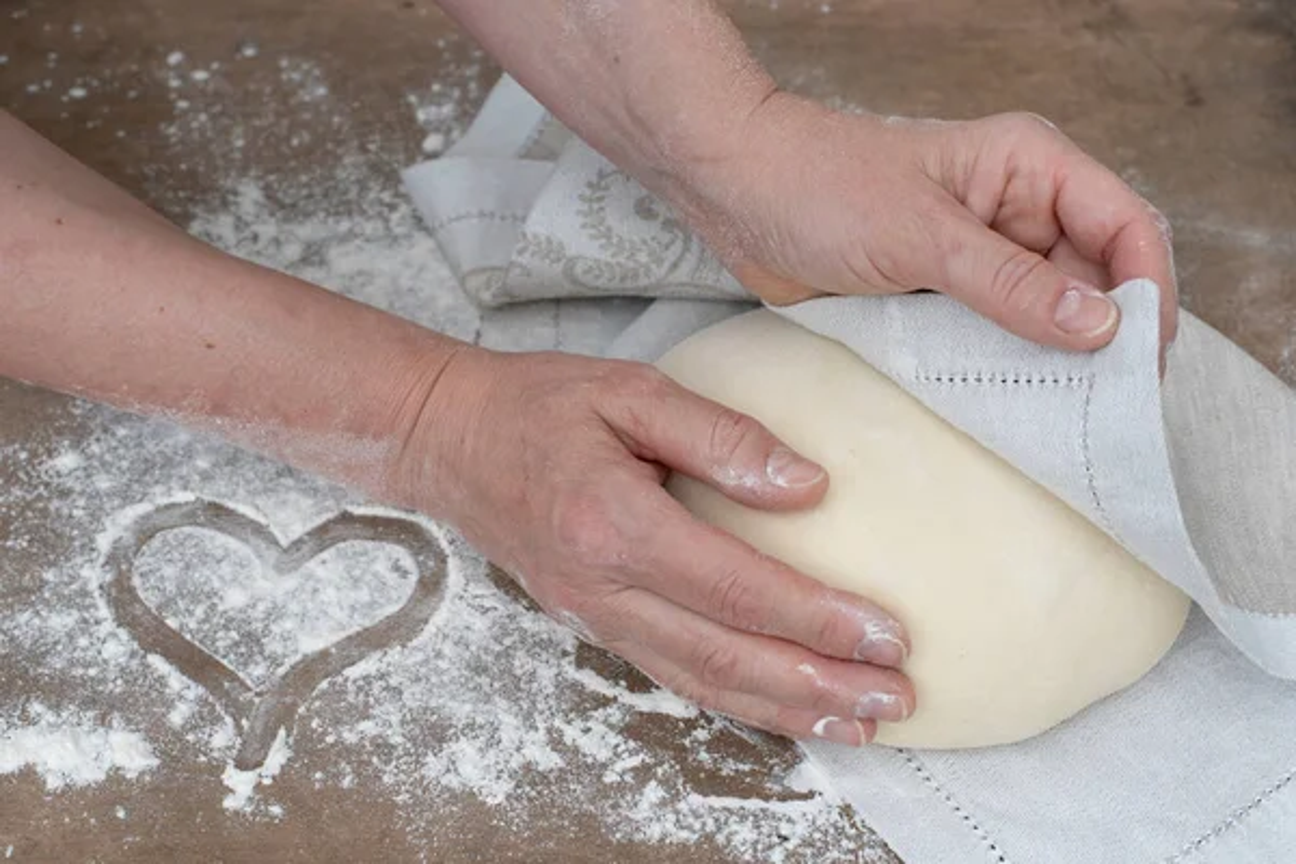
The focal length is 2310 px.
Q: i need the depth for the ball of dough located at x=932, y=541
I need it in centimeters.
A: 77.0 centimeters
